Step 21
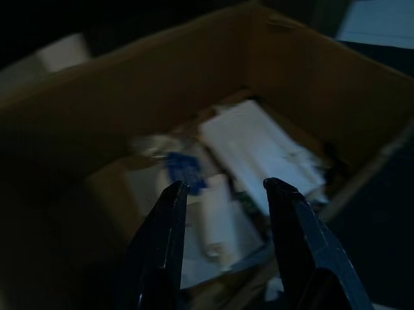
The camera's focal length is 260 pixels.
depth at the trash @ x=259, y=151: 393 mm
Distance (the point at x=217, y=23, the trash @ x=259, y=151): 200 mm
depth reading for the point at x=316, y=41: 386 mm
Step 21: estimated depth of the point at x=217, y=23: 395 mm
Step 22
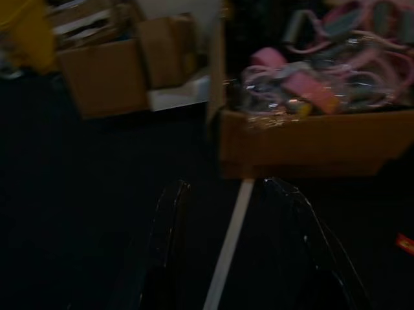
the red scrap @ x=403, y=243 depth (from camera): 709 mm
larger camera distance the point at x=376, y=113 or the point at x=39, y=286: the point at x=39, y=286
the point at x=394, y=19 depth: 649 mm
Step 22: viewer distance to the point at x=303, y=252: 70 mm
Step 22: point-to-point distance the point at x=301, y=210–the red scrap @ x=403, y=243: 829 mm
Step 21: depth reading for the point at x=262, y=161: 384 mm
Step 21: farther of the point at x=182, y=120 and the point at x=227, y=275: the point at x=182, y=120
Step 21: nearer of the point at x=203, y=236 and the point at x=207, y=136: the point at x=203, y=236
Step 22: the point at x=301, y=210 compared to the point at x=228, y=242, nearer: the point at x=301, y=210
